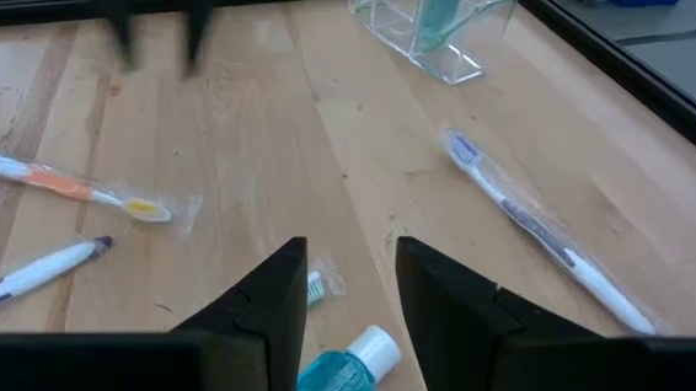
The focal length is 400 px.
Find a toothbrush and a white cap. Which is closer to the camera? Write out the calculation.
Toothbrush: at (36, 175), depth ≈ 29.1 cm
White cap: at (375, 348), depth ≈ 19.9 cm
Comparison: 19.9 < 29.1
Closer: white cap
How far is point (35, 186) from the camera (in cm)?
29.1
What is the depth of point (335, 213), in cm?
28.0
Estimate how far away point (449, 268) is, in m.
0.084
